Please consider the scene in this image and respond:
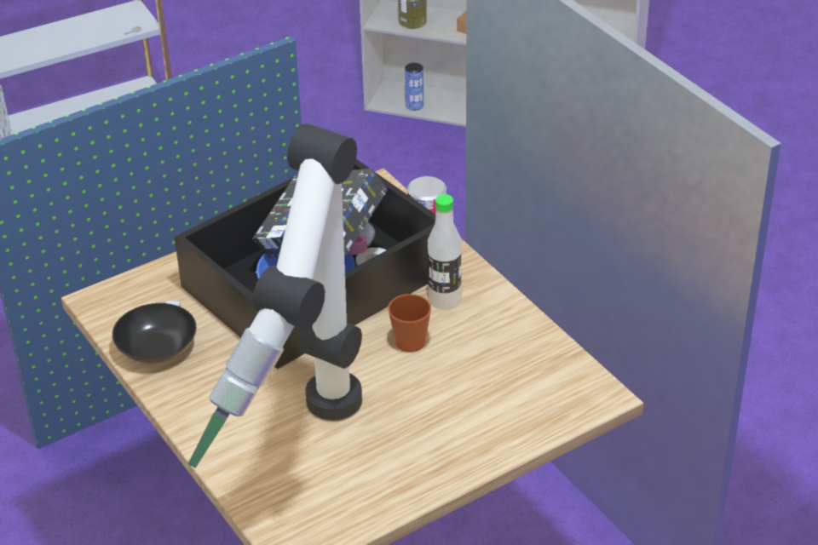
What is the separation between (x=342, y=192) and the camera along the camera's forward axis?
9.884 feet

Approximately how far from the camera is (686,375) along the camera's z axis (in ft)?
10.205

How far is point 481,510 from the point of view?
11.851 feet

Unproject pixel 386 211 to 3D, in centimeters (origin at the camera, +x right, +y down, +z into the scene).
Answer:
(-4.3, -11.6, 318.6)

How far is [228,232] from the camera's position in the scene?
311.0 centimetres

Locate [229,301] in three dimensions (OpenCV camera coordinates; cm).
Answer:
(-31.9, 5.1, 297.1)

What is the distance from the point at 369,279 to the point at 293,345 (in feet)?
0.599

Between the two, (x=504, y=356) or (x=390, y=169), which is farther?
(x=390, y=169)

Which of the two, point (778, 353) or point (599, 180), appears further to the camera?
point (778, 353)

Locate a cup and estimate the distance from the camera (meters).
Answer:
(410,321), 2.908 meters

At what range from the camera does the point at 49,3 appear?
5.284 m

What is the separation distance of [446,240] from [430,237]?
0.033 meters

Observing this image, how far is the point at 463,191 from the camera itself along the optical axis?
4492mm

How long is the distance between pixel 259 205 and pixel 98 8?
7.698 ft

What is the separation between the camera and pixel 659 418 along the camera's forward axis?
3.249 meters

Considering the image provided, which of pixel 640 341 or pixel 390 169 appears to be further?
pixel 390 169

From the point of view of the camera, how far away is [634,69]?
2.887 meters

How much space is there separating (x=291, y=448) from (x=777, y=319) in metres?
1.694
